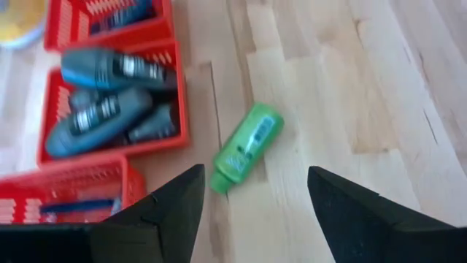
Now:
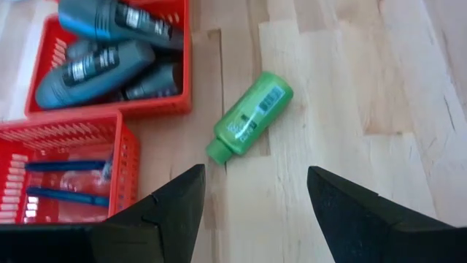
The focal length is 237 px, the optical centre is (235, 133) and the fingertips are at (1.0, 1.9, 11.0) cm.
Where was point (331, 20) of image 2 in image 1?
[313, 45]
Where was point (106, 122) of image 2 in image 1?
[113, 165]
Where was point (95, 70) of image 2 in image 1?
[99, 119]
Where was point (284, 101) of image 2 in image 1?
[276, 130]
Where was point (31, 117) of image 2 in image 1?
[43, 166]
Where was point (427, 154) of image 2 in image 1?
[414, 167]
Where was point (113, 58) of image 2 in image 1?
[114, 106]
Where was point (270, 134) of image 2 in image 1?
[265, 162]
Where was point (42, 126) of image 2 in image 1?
[53, 173]
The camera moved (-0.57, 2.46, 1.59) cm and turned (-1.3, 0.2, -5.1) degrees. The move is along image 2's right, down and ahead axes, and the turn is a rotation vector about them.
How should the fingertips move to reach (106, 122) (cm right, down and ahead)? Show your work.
In image 1: (113, 165)
Lens distortion: small
Corrected for the turn = (113, 165) rotated by (1.3, -0.2, 5.1) degrees = (110, 149)
Parallax in y = 149 - 122 = 27 px
Pixels from centre = 149 - 133 = 16 px
Depth = (focal length * move down - pixels from centre * move ahead) / parallax = (237 * 2.46 - 16 * 1.59) / 27 = (583.02 - 25.44) / 27 = 557.58 / 27 = 20.7 cm
Right of the camera = (x - centre x) * depth / focal length = (106 - 235) * 20.7 / 237 = -11.3 cm
Down from the camera = (y - centre y) * depth / focal length = (122 - 133) * 20.7 / 237 = -1.0 cm
From the fingertips = (right, down, depth) - fingertips = (-11.3, -1.0, 20.7) - (1.0, 1.9, 11.0) = (-12.3, -2.9, 9.7) cm
Would the fingertips close on that exact spot? no
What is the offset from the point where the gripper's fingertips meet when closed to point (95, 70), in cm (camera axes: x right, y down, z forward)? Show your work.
In image 1: (99, 119)
Lens distortion: small
Corrected for the turn = (99, 119) rotated by (1.3, -0.2, 5.1) degrees = (100, 101)
Parallax in y = 101 - 70 = 31 px
Pixels from centre = 101 - 133 = -32 px
Depth = (focal length * move down - pixels from centre * move ahead) / parallax = (237 * 2.46 - (-32) * 1.59) / 31 = (583.02 - (-50.88)) / 31 = 633.9 / 31 = 20.4 cm
Right of the camera = (x - centre x) * depth / focal length = (95 - 235) * 20.4 / 237 = -12.1 cm
Down from the camera = (y - centre y) * depth / focal length = (70 - 133) * 20.4 / 237 = -5.4 cm
From the fingertips = (right, down, depth) - fingertips = (-12.1, -5.4, 20.4) - (1.0, 1.9, 11.0) = (-13.1, -7.3, 9.4) cm
Would the fingertips close on that exact spot? no
